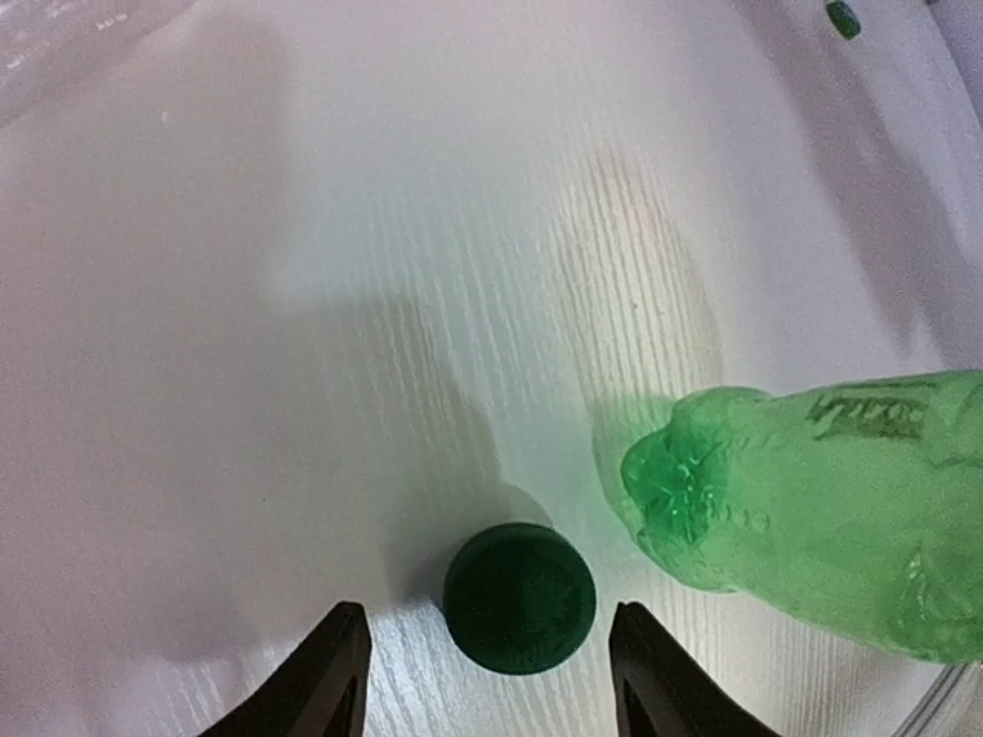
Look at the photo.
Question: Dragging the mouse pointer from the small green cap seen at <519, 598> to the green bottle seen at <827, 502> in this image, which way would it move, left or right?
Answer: right

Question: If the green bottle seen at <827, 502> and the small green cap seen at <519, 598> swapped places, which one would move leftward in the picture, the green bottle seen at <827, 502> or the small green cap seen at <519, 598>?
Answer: the green bottle

